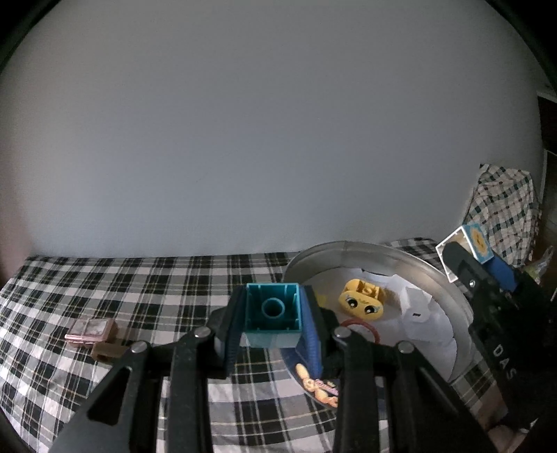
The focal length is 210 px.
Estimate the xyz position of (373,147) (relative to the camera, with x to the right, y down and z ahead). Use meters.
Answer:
(0.195, -0.175, 0.355)

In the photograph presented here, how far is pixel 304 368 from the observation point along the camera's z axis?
16.2 centimetres

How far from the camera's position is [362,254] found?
0.337 metres

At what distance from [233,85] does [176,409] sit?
360 mm

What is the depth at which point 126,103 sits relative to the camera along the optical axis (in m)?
0.234

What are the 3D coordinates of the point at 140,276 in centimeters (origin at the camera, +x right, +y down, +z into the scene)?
(-22.2, 6.5, 30.5)

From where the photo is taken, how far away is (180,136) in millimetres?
285

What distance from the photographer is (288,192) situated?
36.6 centimetres

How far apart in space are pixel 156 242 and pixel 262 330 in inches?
12.49

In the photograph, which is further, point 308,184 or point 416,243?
point 416,243

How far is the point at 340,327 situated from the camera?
0.079 meters

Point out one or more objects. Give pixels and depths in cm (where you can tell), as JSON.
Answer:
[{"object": "plain pale wall", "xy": [265, 139], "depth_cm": 31.6}, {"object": "white adapter-like block", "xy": [416, 308], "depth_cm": 20.5}, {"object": "small pink case", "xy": [91, 331]}, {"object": "teal building block", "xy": [272, 314], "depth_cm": 12.1}, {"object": "round metal tin", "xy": [449, 286]}, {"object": "brown block", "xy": [106, 352], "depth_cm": 14.7}]

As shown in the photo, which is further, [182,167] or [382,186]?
[382,186]

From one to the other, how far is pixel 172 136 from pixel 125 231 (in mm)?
192

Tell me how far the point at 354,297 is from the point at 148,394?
24.3 cm

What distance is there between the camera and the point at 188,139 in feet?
0.953

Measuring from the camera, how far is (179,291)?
0.288m

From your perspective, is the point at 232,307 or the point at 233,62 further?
the point at 233,62
